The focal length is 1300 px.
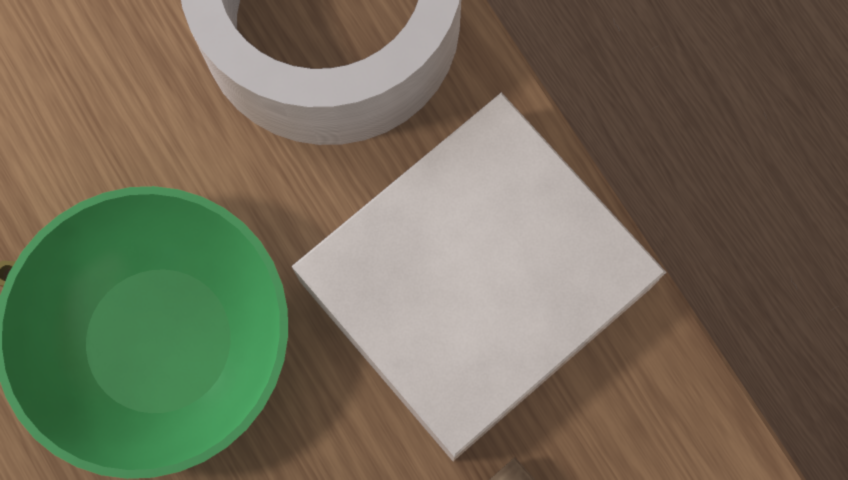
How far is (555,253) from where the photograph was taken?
469 millimetres

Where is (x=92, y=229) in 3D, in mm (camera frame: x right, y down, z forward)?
(-124, -4, 483)

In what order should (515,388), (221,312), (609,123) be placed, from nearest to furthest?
(515,388), (221,312), (609,123)

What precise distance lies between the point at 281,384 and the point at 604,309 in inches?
4.96

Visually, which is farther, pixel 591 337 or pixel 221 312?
pixel 221 312

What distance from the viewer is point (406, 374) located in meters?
0.460

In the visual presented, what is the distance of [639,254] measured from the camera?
46.9 cm

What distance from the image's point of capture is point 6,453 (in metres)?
0.488

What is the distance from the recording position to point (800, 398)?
51.59 inches

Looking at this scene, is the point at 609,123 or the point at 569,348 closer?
the point at 569,348

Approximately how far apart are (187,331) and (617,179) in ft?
3.018

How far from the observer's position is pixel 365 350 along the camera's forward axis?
18.21 inches

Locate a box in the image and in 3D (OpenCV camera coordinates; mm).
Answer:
(477, 275), at (19, 13, 468)

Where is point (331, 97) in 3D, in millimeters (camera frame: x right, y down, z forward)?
(-33, -51, 467)

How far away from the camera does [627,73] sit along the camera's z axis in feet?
4.543

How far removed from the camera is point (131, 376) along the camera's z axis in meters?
0.490

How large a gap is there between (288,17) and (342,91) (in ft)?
0.238
